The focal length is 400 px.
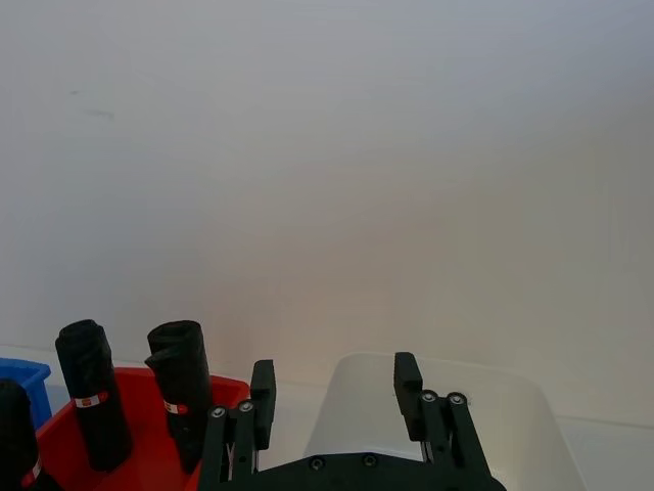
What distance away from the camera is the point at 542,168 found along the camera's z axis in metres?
0.395

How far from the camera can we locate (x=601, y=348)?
44.4 centimetres

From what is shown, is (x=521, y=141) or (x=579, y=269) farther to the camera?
(x=579, y=269)

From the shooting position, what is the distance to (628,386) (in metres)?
0.452

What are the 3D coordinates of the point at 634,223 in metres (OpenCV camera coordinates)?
(0.305, -0.022, 0.394)

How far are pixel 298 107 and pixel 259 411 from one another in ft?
1.146

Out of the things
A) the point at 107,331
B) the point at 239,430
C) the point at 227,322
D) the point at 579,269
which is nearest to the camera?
the point at 239,430

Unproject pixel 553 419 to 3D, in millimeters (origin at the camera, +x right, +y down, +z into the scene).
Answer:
(186, 142, 325)

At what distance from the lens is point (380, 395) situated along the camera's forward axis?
1.378 ft

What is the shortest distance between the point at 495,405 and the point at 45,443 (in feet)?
1.409

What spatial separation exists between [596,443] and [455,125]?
1.272 feet

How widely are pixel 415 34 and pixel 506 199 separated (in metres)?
0.186

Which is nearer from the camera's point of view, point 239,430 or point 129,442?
point 239,430

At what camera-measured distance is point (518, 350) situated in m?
0.465

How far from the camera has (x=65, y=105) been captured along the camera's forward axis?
0.478 metres

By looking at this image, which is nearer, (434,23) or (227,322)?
(434,23)

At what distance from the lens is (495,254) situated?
43.3 cm

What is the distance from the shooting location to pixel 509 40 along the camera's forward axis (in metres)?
0.365

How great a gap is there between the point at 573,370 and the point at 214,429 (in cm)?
46.8

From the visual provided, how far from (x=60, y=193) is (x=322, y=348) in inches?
15.54

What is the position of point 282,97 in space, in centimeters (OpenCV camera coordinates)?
(-4.5, -15.6, 42.4)

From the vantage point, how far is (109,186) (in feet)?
1.646

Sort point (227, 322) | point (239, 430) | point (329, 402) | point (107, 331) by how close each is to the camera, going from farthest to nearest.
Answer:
point (107, 331), point (227, 322), point (329, 402), point (239, 430)
